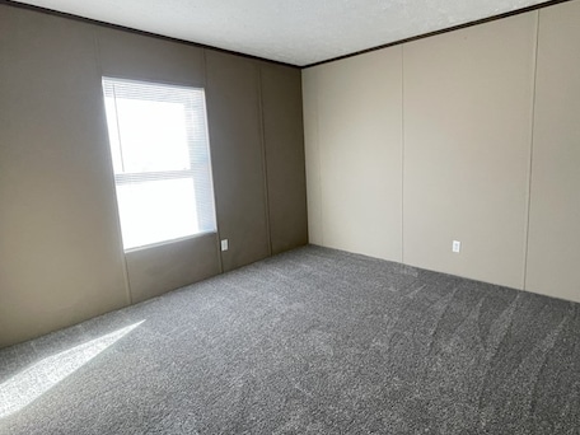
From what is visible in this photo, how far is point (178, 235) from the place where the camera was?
3.71 meters

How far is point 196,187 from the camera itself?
378 centimetres

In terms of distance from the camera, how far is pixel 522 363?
2.09 meters

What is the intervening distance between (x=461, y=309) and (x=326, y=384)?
1.44 meters

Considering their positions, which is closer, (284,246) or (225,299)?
(225,299)

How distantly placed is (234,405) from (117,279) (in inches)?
73.4

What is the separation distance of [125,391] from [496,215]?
326 centimetres

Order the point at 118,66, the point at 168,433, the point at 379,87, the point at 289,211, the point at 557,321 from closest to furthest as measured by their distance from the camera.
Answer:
1. the point at 168,433
2. the point at 557,321
3. the point at 118,66
4. the point at 379,87
5. the point at 289,211

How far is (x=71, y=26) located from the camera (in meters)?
2.83

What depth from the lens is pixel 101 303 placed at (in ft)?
10.7

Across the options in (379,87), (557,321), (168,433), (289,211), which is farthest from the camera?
(289,211)

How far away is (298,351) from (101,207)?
6.86 ft

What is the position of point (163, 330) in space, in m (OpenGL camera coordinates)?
(-0.99, -0.89, -2.90)

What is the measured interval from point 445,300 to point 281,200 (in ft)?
7.94

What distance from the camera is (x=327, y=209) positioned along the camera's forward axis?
473 centimetres

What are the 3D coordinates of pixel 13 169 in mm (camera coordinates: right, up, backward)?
(-2010, 363, -2728)

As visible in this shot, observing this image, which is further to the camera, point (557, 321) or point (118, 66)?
point (118, 66)

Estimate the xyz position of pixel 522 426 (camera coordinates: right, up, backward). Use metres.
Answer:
(1.17, -1.04, -1.64)

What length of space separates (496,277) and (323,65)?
3215mm

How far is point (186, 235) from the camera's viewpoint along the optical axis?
375 cm

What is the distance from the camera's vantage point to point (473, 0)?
8.02ft

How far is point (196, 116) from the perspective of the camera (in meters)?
3.69

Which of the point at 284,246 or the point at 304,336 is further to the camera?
the point at 284,246
